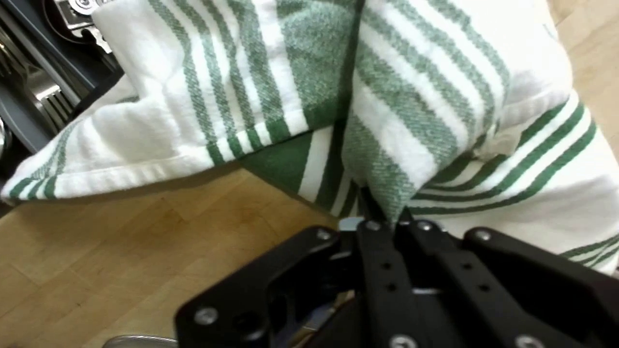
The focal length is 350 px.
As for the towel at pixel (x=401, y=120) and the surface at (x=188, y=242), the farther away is the surface at (x=188, y=242).
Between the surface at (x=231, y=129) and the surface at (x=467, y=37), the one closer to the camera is the surface at (x=467, y=37).
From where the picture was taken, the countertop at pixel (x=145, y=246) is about 0.227 meters away.
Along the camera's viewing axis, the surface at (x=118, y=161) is 0.197 meters out.
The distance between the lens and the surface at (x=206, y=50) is 0.190 meters.
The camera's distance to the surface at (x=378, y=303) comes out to 0.081 meters.
